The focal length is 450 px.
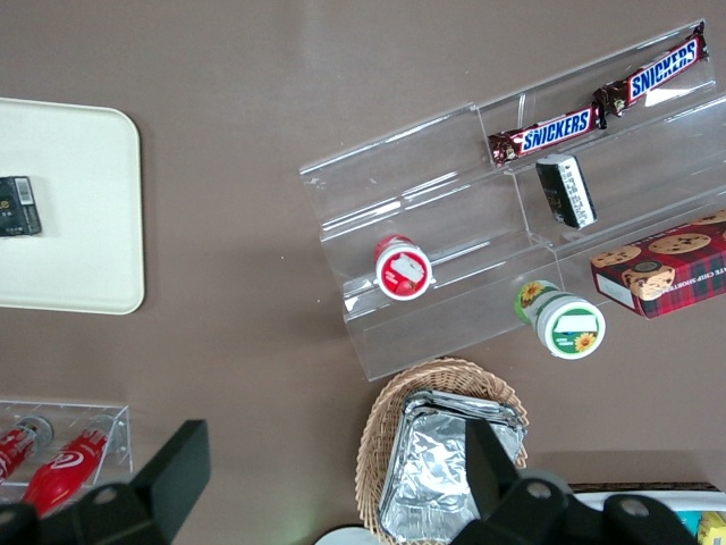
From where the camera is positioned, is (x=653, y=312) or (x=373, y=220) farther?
(x=373, y=220)

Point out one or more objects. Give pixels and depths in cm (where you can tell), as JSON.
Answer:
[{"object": "black packet", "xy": [19, 208]}, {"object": "clear stepped stand", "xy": [477, 217]}, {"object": "tray", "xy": [78, 226], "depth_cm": 58.0}]

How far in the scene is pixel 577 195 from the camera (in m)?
0.438

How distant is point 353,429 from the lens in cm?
65.3

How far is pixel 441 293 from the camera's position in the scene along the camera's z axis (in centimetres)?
58.7

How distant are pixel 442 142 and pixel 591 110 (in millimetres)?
164

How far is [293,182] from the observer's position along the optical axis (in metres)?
0.567

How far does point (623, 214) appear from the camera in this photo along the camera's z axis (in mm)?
574

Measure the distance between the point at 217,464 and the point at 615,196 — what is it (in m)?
0.659

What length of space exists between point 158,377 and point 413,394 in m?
0.355

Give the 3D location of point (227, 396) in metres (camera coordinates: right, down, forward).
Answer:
(-0.201, 0.180, 0.637)

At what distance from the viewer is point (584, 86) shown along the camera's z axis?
0.548 meters

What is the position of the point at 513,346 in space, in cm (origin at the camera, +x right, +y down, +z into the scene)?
(19.9, 10.8, 62.6)

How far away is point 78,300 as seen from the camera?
599mm

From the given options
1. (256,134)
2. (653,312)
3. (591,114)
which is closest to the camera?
(653,312)

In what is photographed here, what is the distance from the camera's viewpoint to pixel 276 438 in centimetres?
65.3

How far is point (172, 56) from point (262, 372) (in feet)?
1.359

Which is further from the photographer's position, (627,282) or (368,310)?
(368,310)
